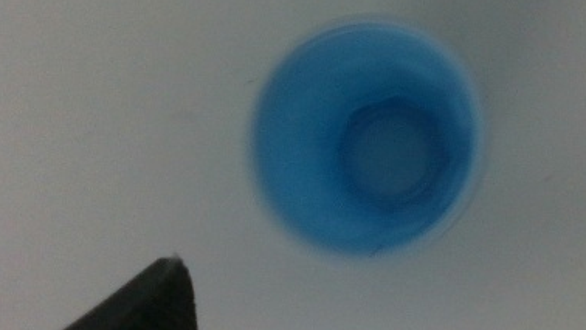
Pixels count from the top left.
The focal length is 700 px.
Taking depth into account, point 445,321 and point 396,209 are 4.6 cm apart.
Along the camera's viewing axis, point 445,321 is 26.5 cm out.
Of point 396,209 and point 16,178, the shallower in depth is point 396,209.
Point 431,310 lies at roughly 26.7 cm from the camera.
